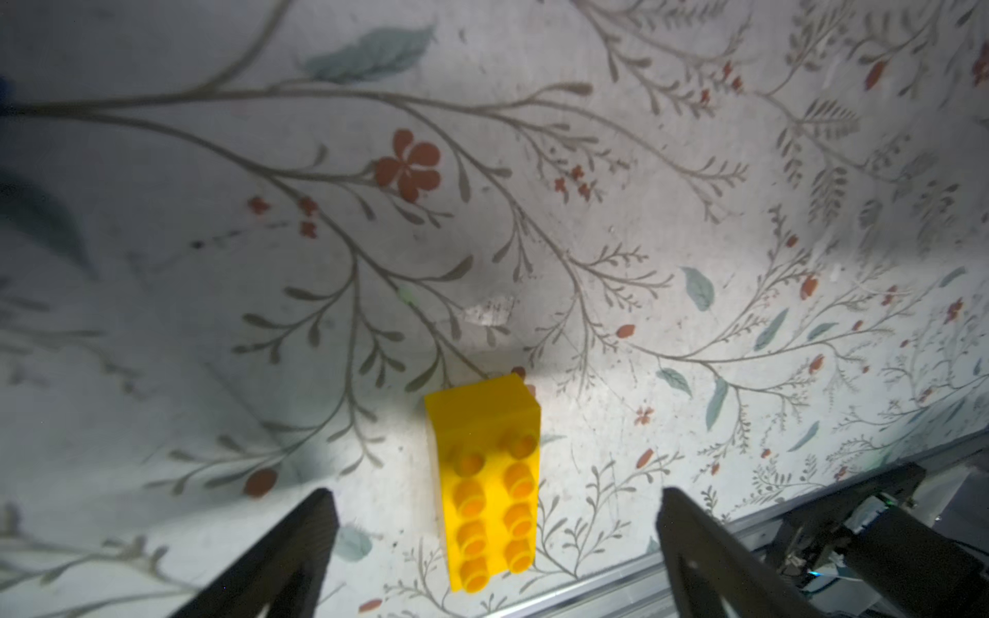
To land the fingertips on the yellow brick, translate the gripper 2mm left, 0mm up and 6mm forward.
